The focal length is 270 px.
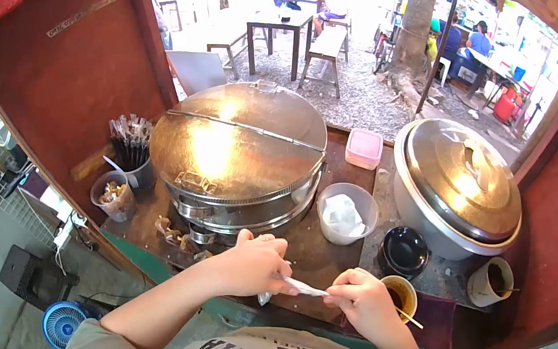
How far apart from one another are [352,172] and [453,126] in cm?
35.5

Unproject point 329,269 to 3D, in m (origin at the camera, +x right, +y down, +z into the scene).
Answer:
(0.119, 0.214, 0.588)

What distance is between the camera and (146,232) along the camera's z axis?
0.638 m

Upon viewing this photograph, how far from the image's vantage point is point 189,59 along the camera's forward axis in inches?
29.60

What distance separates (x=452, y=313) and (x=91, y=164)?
3.304 ft

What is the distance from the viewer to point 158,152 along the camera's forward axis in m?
0.545

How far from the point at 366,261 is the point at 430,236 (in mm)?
173

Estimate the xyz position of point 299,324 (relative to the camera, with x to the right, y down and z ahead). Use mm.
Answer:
(54, 345, 561)

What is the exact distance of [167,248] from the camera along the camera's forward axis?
0.610 meters

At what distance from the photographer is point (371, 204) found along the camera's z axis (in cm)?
64.0

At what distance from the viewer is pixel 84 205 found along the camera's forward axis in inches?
22.87

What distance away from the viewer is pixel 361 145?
78.7cm

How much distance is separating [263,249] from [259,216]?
0.833 ft

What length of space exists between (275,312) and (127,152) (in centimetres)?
57.7

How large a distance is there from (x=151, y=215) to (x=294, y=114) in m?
0.456

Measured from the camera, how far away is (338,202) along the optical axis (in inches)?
26.61

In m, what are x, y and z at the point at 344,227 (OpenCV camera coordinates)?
(0.159, 0.123, 0.633)

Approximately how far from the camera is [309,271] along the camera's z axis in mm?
583
